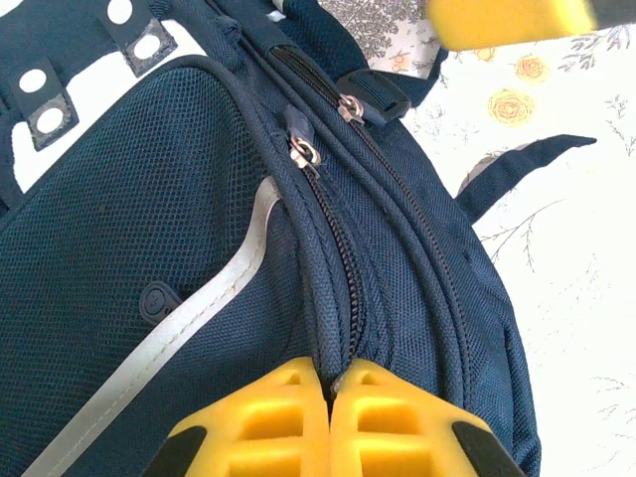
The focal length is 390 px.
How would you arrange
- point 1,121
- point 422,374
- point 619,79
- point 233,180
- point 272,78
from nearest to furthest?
point 422,374, point 233,180, point 272,78, point 1,121, point 619,79

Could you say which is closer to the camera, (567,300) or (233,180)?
(233,180)

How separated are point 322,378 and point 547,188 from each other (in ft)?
0.815

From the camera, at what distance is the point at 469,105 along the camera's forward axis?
288 mm

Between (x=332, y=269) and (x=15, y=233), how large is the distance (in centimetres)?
13.3

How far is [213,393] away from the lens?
0.114 meters

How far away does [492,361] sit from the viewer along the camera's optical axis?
0.118 meters

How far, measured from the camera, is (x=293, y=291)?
0.348 ft

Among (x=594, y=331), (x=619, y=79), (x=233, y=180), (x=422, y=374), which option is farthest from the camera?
(x=619, y=79)

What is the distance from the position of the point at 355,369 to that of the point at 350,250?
0.096 ft

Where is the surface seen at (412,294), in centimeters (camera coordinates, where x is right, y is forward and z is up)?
(2.5, 10.6, -1.5)

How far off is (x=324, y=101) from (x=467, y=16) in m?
0.056

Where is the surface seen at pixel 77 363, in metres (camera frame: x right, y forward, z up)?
(-0.082, 0.129, -0.042)

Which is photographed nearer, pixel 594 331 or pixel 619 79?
pixel 594 331

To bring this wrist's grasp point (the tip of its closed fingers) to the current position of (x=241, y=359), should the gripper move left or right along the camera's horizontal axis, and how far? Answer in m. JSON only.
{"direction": "left", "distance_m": 0.025}

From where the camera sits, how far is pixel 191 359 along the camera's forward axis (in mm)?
114

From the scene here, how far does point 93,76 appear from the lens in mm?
187

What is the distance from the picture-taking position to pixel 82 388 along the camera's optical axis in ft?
0.414

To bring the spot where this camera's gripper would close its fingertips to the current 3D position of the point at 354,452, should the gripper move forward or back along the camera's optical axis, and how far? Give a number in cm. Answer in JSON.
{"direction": "back", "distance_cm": 3.8}

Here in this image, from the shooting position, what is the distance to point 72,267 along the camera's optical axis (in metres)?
0.136

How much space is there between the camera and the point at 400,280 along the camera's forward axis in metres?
0.107

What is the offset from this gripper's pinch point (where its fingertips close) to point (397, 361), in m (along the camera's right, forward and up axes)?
(0.017, 0.004, 0.003)

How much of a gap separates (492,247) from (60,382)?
0.785 feet

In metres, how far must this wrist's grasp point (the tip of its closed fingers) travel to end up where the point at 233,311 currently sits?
0.038

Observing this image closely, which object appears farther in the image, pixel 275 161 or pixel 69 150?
pixel 69 150

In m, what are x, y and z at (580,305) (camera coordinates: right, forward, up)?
(0.162, 0.239, -0.041)

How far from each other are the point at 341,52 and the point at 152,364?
0.583 ft
